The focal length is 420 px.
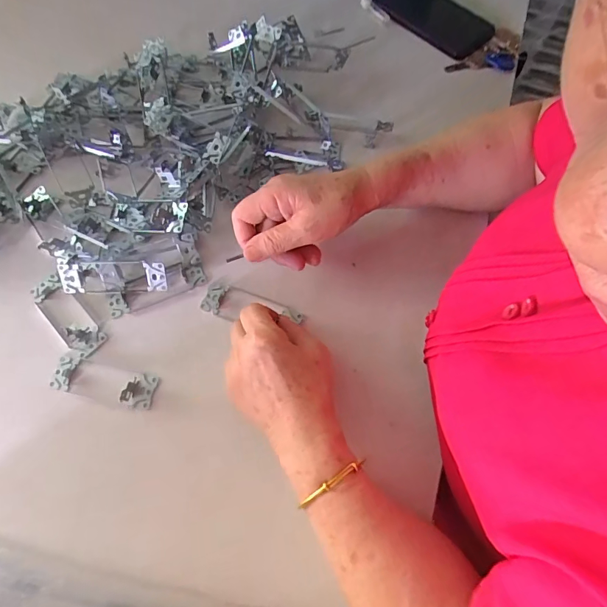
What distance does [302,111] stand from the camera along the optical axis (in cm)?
55.5

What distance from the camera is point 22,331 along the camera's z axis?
17.95 inches

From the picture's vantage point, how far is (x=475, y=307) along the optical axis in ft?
1.048

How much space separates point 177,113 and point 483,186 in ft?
1.168

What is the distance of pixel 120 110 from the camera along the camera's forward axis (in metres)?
0.514

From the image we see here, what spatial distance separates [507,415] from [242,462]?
238 mm

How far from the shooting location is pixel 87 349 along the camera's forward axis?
0.436 metres

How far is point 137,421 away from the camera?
0.403 m

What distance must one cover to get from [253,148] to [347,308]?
231mm

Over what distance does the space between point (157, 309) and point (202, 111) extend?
0.254m

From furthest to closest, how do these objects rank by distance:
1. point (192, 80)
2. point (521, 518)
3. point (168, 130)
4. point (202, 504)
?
1. point (192, 80)
2. point (168, 130)
3. point (202, 504)
4. point (521, 518)

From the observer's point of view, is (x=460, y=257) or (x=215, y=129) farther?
(x=215, y=129)

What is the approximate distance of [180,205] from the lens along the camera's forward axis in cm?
44.8

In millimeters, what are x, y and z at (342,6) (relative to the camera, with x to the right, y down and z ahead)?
(64, -485, 688)

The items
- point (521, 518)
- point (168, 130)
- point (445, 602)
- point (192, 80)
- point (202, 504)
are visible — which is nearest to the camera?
point (521, 518)

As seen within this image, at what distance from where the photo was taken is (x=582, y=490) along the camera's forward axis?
19.9cm

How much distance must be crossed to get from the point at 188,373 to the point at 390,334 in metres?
0.210

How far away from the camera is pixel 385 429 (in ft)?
1.279

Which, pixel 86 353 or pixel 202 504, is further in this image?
pixel 86 353

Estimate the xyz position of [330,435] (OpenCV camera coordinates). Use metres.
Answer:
(0.021, 0.101, 0.324)

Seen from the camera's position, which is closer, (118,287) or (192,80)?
(118,287)

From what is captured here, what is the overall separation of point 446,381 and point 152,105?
0.459 m

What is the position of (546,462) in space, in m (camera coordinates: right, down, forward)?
(0.125, 0.082, 0.217)
